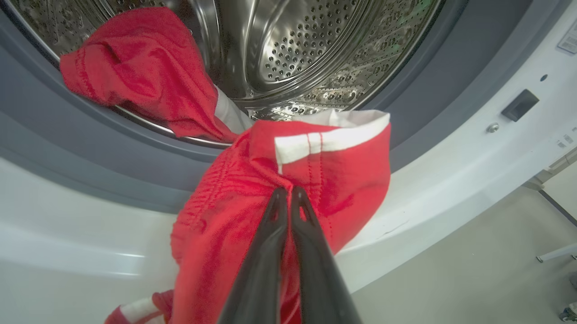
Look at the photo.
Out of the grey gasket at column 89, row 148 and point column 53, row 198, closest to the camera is point column 53, row 198.
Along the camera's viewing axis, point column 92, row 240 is 16.6 centimetres out.
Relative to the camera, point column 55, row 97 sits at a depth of 16.8 centimetres.
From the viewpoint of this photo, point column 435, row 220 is 22.0 centimetres away.
